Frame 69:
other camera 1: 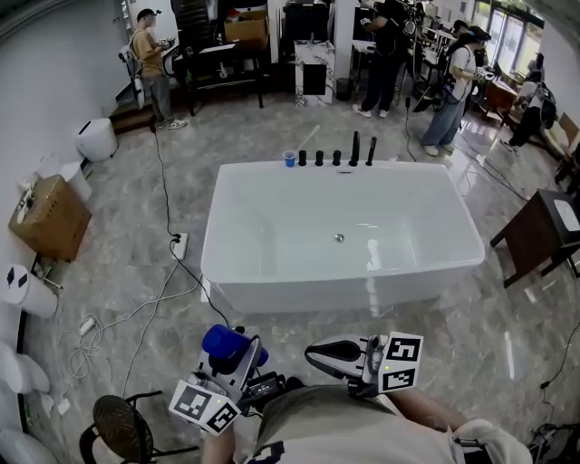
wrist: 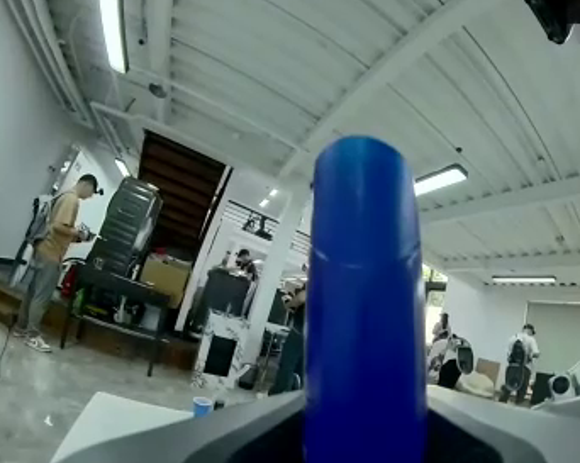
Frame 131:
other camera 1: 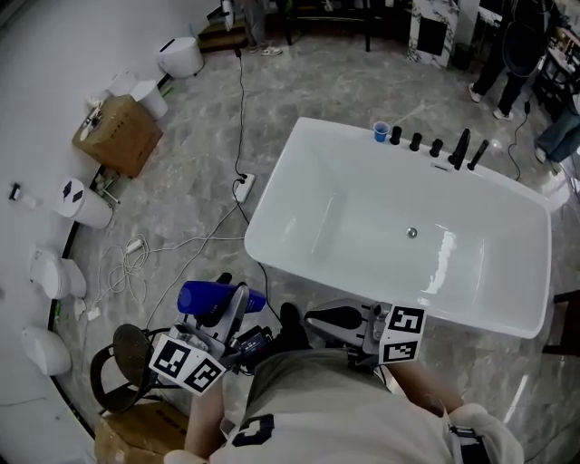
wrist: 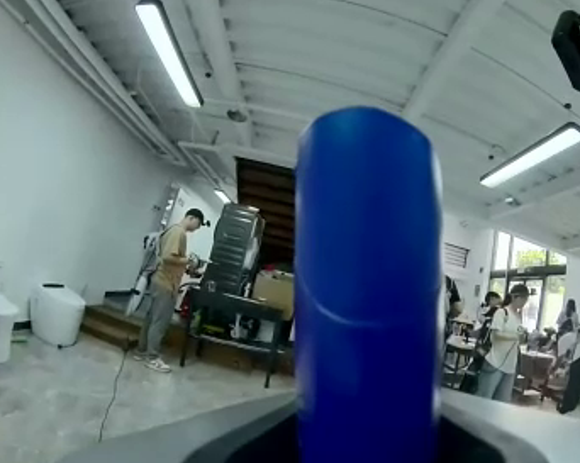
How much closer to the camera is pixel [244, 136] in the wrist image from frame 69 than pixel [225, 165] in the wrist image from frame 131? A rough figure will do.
1.1 m

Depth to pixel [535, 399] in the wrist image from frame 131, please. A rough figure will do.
2.2 m

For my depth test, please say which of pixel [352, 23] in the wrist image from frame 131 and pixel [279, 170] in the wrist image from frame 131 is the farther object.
pixel [279, 170] in the wrist image from frame 131

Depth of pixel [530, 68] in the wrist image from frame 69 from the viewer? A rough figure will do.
1.1 m

